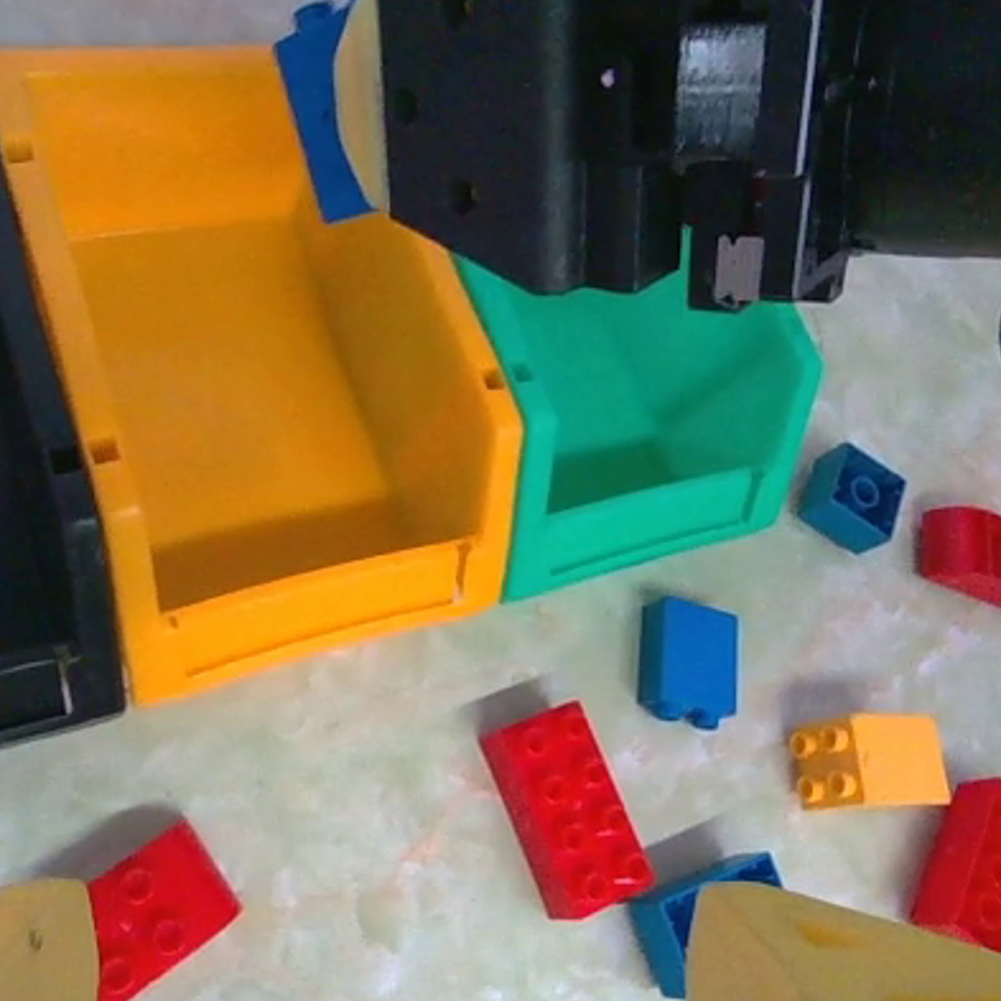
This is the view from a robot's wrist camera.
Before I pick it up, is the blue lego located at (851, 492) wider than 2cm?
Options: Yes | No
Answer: Yes
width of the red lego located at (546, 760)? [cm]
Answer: 3.5cm
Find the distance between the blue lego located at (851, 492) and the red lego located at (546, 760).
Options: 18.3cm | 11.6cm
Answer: 18.3cm
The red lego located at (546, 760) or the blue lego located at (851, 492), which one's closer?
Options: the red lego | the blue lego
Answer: the red lego
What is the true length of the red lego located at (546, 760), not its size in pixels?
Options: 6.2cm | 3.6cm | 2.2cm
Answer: 6.2cm
